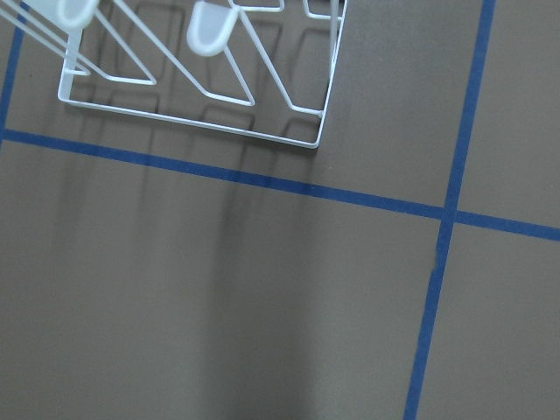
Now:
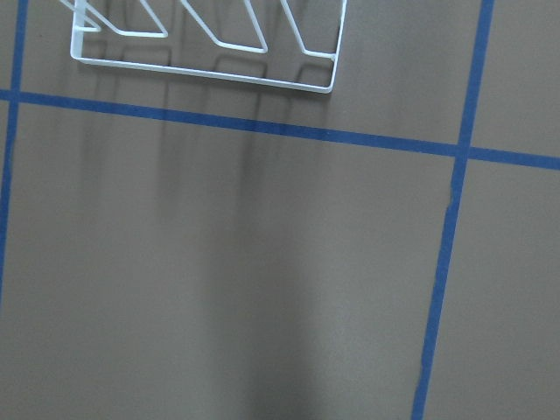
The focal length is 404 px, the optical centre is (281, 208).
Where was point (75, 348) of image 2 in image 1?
[37, 398]
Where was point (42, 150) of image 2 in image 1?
[21, 188]
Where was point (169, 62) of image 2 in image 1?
[156, 109]
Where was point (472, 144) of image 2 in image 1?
[458, 208]
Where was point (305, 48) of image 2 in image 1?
[293, 104]
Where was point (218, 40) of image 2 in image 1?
[206, 91]
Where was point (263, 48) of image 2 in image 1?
[250, 101]
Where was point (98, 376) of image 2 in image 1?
out of view
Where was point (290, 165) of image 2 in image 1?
[272, 219]
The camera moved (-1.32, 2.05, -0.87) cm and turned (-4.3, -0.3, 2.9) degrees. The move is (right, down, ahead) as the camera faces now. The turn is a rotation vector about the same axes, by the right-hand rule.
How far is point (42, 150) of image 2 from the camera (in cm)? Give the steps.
Same point in image 1: (21, 188)
Lens distortion: small
With the camera's turn undone = (21, 188) rotated by (4.3, 0.3, -2.9) degrees = (21, 171)
Shift in x = 21 - 42 = -21 px
Pixels from centre = 21 - 281 = -260 px
Depth = (focal length * move right - pixels from centre * move ahead) / shift = (404 * (-1.32) - (-260) * (-0.87)) / (-21) = (-533.28 - 226.2) / (-21) = -759.48 / (-21) = 36.2 cm
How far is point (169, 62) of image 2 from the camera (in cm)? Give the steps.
Same point in image 1: (156, 109)
Lens distortion: small
With the camera's turn undone = (156, 109) rotated by (4.3, 0.3, -2.9) degrees = (150, 83)
Shift in y = 83 - 62 = 21 px
Pixels from centre = 83 - 208 = -125 px
Depth = (focal length * move down - pixels from centre * move ahead) / shift = (404 * 2.05 - (-125) * (-0.87)) / 21 = (828.2 - 108.75) / 21 = 719.45 / 21 = 34.3 cm
